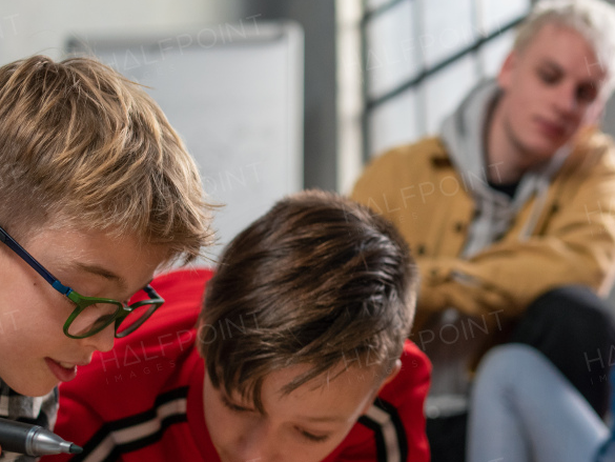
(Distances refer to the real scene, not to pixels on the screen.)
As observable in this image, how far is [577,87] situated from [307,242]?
112cm

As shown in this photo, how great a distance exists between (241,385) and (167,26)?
301cm

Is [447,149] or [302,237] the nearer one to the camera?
[302,237]

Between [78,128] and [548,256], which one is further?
[548,256]

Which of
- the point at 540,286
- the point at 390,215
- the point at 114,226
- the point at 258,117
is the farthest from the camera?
the point at 258,117

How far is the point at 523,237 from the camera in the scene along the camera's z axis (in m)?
1.78

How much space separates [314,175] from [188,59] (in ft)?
1.98

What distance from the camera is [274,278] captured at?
885 mm

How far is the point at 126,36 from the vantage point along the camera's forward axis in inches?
132

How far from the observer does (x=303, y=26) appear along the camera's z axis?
150 inches

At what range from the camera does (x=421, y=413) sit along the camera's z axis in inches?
41.7

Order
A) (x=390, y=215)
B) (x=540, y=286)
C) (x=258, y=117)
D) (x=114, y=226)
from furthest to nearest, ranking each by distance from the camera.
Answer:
(x=258, y=117)
(x=390, y=215)
(x=540, y=286)
(x=114, y=226)

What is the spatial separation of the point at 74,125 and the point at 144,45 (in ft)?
8.38

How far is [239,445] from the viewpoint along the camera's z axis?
0.90 meters

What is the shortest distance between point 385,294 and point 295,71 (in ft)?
8.19

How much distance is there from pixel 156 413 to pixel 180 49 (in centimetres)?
249

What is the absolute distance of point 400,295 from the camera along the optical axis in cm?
93

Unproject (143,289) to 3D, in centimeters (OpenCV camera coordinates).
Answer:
(-14, 5, 88)

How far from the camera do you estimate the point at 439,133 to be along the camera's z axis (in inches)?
81.5

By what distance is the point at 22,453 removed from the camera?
0.68 meters

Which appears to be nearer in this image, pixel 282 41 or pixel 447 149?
pixel 447 149

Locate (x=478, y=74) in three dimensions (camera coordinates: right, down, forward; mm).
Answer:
(504, -458, 3064)

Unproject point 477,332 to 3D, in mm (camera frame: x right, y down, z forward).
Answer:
(278, 165, 1680)
